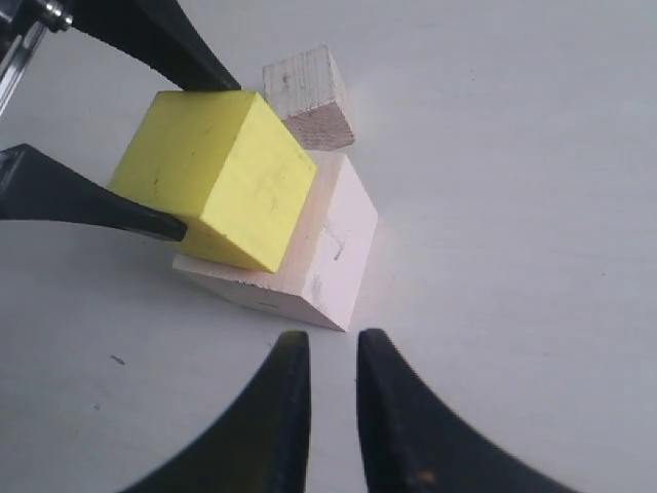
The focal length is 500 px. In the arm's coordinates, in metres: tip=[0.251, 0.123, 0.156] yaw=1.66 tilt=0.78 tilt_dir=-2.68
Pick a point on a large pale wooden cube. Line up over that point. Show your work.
Large pale wooden cube: at (313, 290)
Going straight down, the gripper lands at: (436, 399)
Gap right in the picture ≈ -0.050 m
Gap up in the picture ≈ 0.050 m
Picture right, in the arm's axes = (cos(yaw), sin(yaw)) = (cos(1.66), sin(1.66)) = (-0.089, 0.996)
Picture up, in the arm's axes = (-sin(yaw), cos(yaw)) = (-0.996, -0.089)
Move = gap right × picture right + gap up × picture up = -0.050 × (-0.089, 0.996) + 0.050 × (-0.996, -0.089) = (-0.045, -0.054) m
New position = tip + move = (0.251, 0.123) + (-0.045, -0.054) = (0.206, 0.069) m
Length of the move = √((-0.045)² + (-0.054)²) = 0.070 m
Already lined up (within 0.02 m)? 0.070 ≥ 0.02, so no
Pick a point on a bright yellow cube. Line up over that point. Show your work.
Bright yellow cube: at (213, 159)
Going straight down, the gripper lands at: (436, 399)
Gap right in the picture ≈ -0.065 m
Gap up in the picture ≈ 0.086 m
Picture right, in the arm's axes = (cos(yaw), sin(yaw)) = (cos(1.66), sin(1.66)) = (-0.089, 0.996)
Picture up, in the arm's axes = (-sin(yaw), cos(yaw)) = (-0.996, -0.089)
Move = gap right × picture right + gap up × picture up = -0.065 × (-0.089, 0.996) + 0.086 × (-0.996, -0.089) = (-0.080, -0.072) m
New position = tip + move = (0.251, 0.123) + (-0.080, -0.072) = (0.171, 0.051) m
Length of the move = √((-0.080)² + (-0.072)²) = 0.108 m
Already lined up (within 0.02 m)? 0.108 ≥ 0.02, so no
